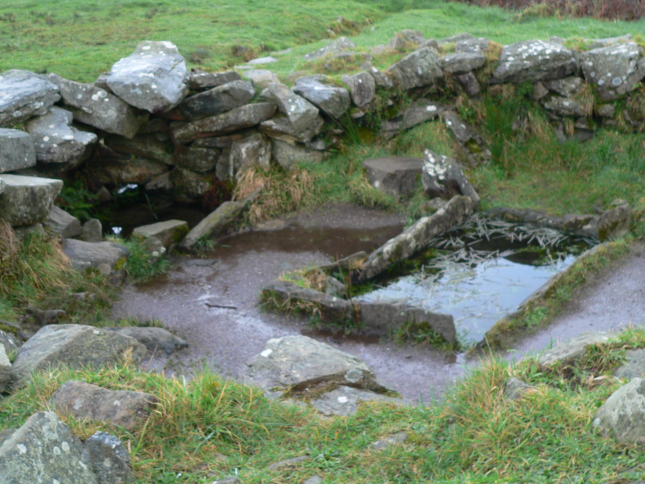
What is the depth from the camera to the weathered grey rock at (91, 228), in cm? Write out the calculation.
Edge pixels: (92, 218), (92, 242)
Actual size parallel to the image plane ≈ 30.6 cm
Size in the image = 242 - 218 = 24 px
Focal length ≈ 650 px
Distance = focal length × actual size / size in the image = 650 × 30.6 / 24 = 828.8 cm
